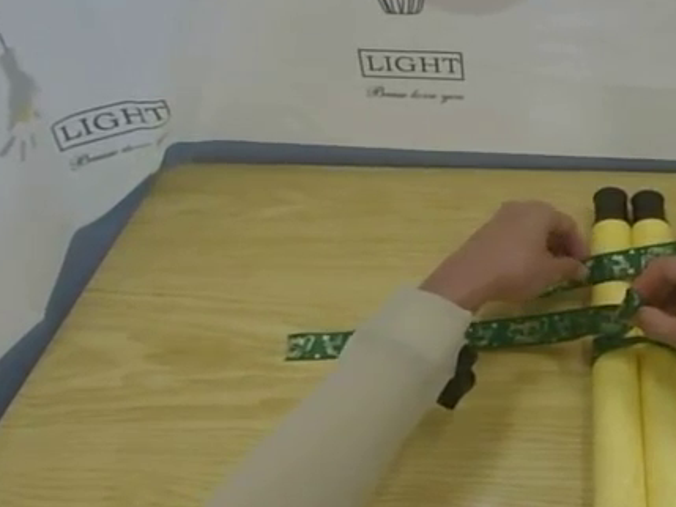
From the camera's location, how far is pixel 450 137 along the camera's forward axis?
2.459 ft

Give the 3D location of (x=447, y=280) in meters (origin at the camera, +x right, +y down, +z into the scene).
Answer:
(0.069, 0.021, 0.525)

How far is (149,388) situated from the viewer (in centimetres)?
68.5

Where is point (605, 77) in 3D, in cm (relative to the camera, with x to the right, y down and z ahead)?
(22.7, -16.8, 65.4)

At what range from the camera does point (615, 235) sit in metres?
0.64

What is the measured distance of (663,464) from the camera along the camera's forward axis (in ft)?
1.64

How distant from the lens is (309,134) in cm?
77.7

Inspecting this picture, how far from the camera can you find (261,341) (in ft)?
2.27

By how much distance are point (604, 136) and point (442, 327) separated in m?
0.33

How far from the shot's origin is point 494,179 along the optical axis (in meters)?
0.75

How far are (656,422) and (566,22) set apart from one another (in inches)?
14.13

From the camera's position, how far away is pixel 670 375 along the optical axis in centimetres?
54.6

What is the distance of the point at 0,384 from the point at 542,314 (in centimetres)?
40.3

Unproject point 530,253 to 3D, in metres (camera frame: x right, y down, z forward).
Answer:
(0.128, 0.002, 0.538)

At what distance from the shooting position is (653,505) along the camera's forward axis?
1.596 feet

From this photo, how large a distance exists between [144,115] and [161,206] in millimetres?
115
